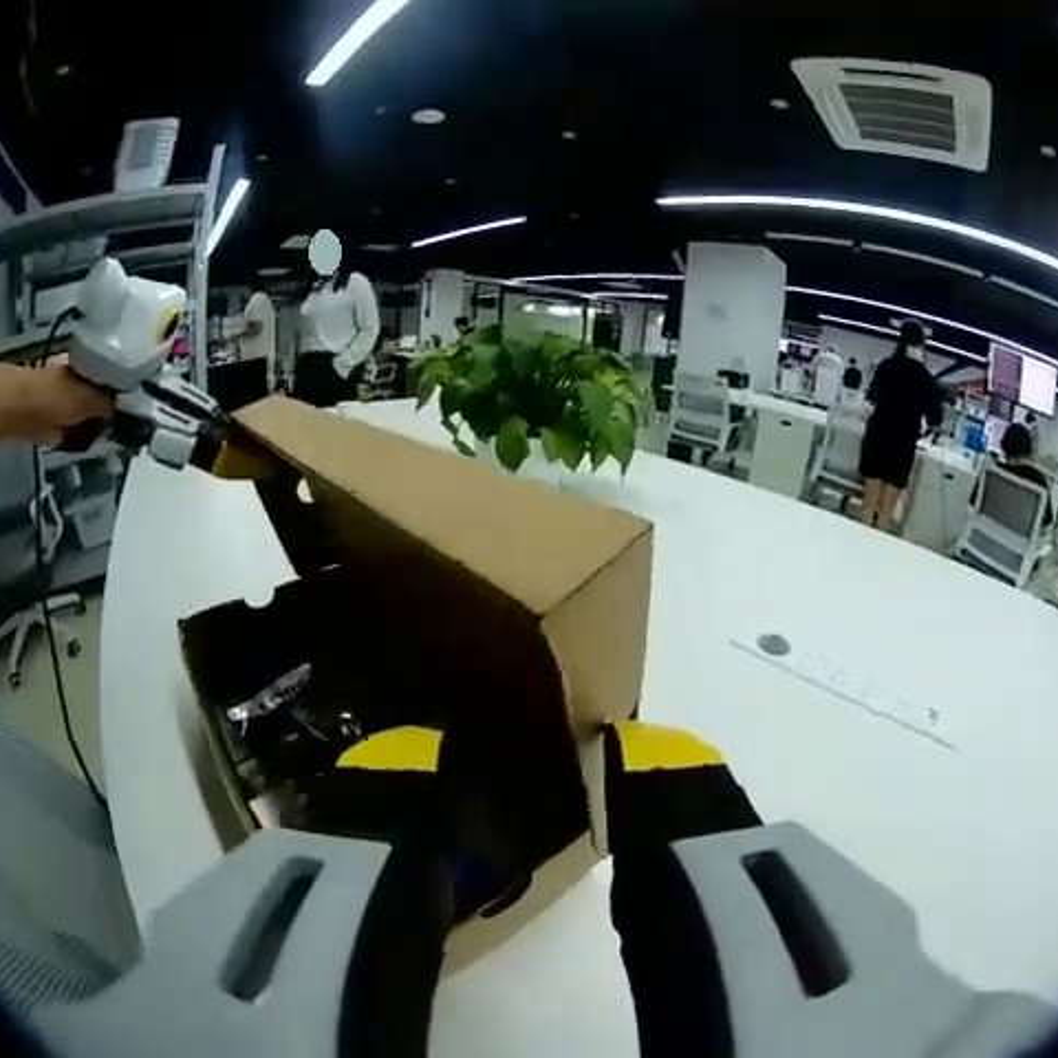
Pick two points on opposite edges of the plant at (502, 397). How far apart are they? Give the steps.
Physical span ≈ 34.7 cm
Opposite edges: (415, 385), (639, 418)
Span in the image = √((639 - 415)² + (418 - 385)²) = 226 px
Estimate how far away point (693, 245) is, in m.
4.79
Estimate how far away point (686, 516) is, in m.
0.78
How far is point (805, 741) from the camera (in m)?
0.31
